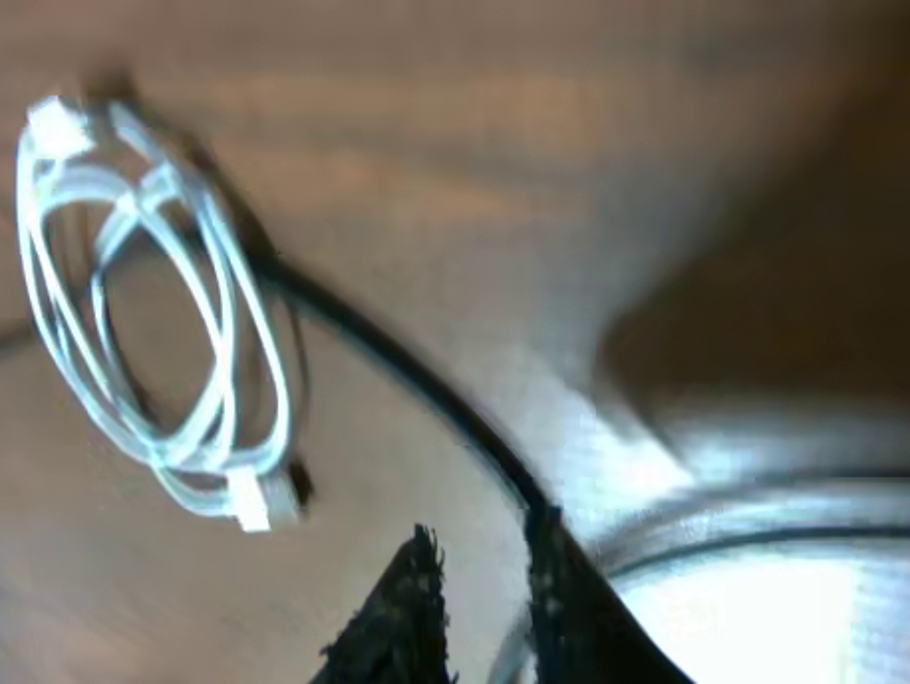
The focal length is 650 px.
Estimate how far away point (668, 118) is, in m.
0.10
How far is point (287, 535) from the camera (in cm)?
18.1
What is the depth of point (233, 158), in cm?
14.7
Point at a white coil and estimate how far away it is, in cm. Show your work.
Pixel: (64, 175)
Edges: (54, 97), (243, 525)
Apparent size = sqrt((243 - 54)^2 + (525 - 97)^2) = 468 px
Actual size ≈ 12.5 cm
Distance = focal length * actual size / apparent size = 650 * 12.5 / 468 = 17.4 cm
